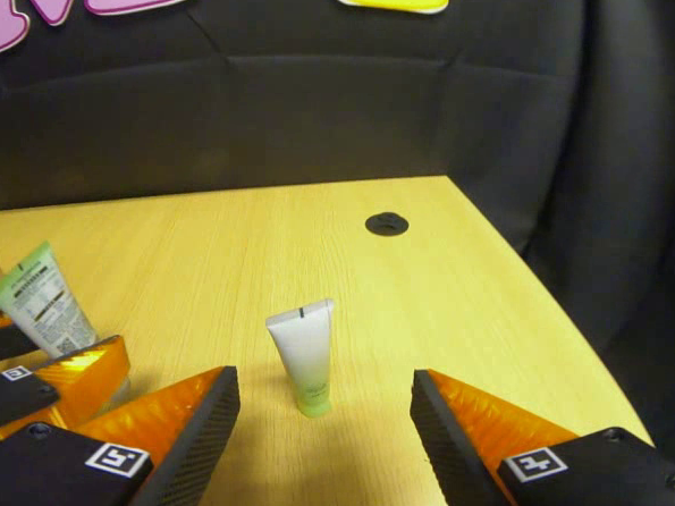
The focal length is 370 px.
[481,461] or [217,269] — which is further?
[217,269]

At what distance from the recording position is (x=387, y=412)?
0.813ft

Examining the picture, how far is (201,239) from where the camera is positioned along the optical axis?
1.420ft

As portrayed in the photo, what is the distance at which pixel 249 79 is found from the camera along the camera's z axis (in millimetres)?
396

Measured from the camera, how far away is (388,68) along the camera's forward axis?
0.416 m

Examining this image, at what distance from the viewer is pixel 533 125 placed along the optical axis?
1.663ft

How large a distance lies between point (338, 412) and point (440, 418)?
0.527 feet

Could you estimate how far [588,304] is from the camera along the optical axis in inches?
21.99

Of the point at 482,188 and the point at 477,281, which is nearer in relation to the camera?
the point at 477,281

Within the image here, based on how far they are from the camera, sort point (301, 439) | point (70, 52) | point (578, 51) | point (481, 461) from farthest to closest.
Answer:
point (578, 51) → point (70, 52) → point (301, 439) → point (481, 461)

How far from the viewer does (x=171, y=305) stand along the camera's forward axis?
34.0cm

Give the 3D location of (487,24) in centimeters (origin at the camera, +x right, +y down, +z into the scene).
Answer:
(21.5, -35.2, 38.0)

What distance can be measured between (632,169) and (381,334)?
1.636 ft

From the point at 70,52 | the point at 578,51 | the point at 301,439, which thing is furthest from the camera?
the point at 578,51

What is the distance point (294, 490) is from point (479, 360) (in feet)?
0.614

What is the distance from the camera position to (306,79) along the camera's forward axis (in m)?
0.411

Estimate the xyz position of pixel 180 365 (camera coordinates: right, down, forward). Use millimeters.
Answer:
(-133, 113, 281)

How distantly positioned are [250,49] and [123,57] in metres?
0.165

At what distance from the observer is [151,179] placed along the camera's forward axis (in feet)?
1.591

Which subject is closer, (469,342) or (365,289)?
(469,342)

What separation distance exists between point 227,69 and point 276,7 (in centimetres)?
10.8

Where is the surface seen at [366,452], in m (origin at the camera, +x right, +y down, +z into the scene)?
(0.022, 0.160, 0.221)

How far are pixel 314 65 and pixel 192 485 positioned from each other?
18.42 inches
